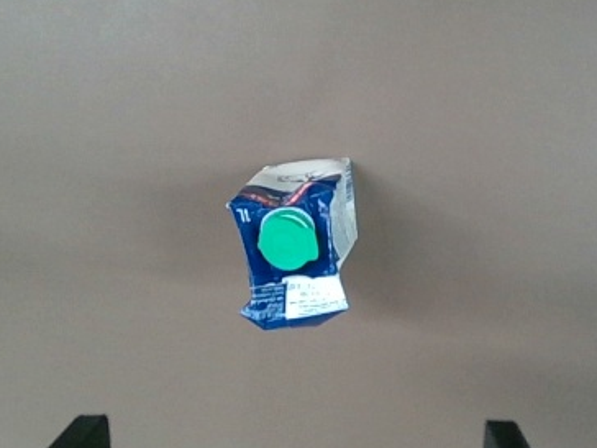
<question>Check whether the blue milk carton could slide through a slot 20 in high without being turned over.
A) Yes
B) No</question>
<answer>A) Yes</answer>
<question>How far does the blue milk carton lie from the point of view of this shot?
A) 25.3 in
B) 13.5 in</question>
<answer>B) 13.5 in</answer>
